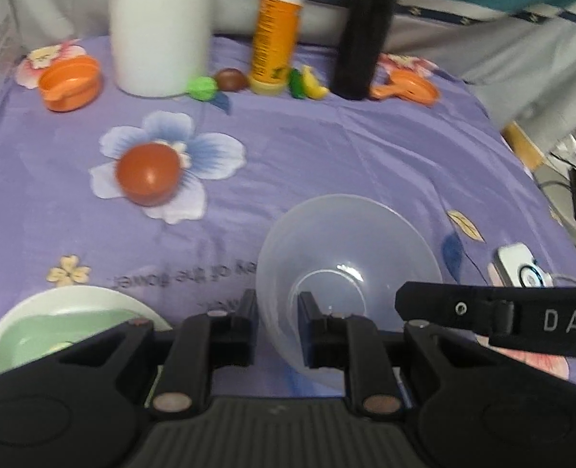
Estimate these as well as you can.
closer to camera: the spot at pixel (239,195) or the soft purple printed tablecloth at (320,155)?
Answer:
the spot at pixel (239,195)
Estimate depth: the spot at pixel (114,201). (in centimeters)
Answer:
32.1 centimeters
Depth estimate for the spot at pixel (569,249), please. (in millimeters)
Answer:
405 millimeters
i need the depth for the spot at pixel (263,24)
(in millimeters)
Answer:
386 millimeters
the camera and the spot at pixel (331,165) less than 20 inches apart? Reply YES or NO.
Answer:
YES
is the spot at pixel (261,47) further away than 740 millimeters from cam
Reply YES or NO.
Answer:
NO
